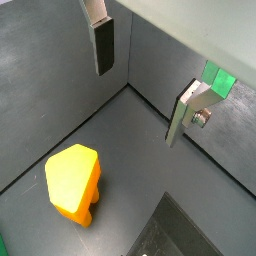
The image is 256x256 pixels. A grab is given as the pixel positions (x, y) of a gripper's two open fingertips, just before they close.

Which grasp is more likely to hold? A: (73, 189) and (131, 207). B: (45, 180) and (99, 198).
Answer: B

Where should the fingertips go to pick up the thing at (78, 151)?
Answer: [[47, 207], [103, 156]]

